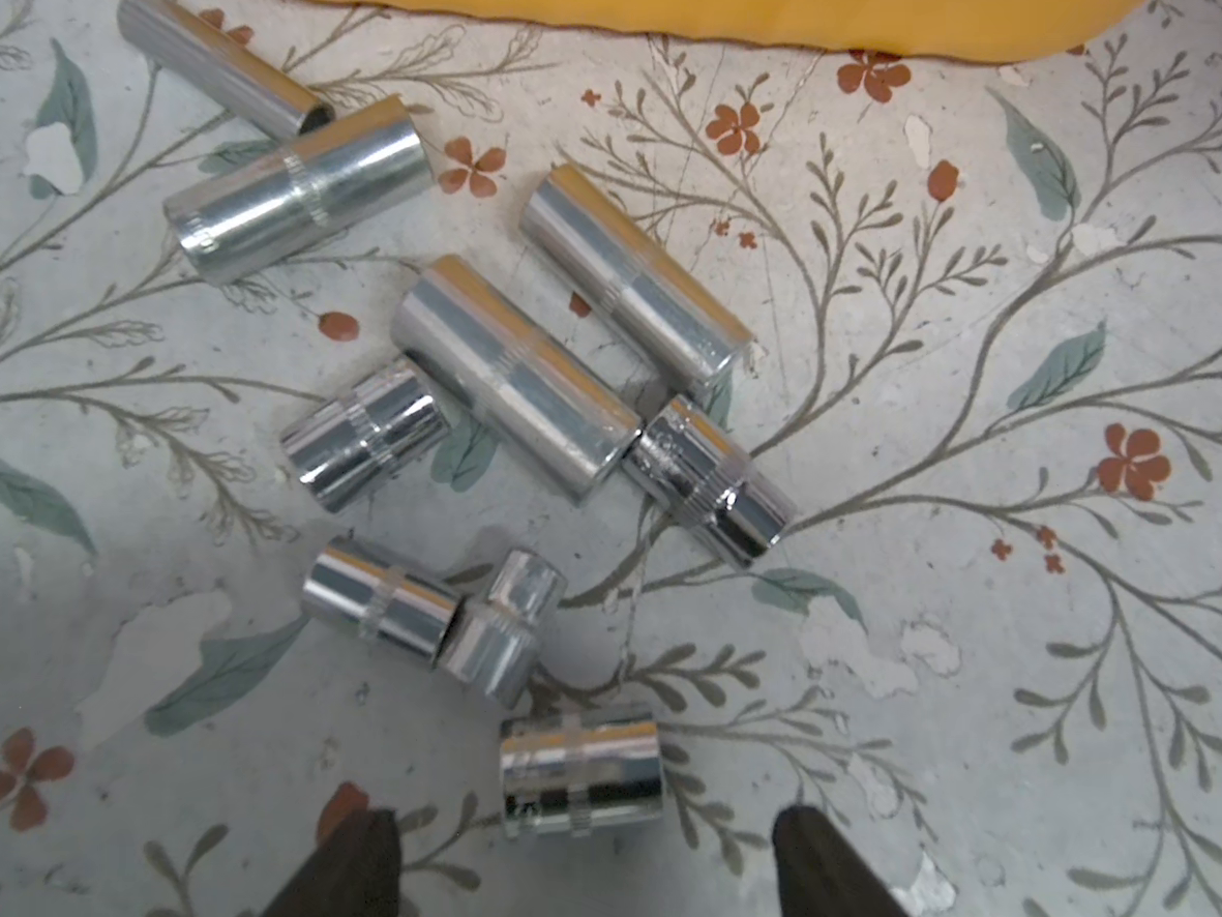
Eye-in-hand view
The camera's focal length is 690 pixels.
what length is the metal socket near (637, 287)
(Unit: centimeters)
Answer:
Somewhere around 4.9 cm.
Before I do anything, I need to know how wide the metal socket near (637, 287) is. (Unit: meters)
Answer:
Somewhere near 0.017 m.
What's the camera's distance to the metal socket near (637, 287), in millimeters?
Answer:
About 132 mm.
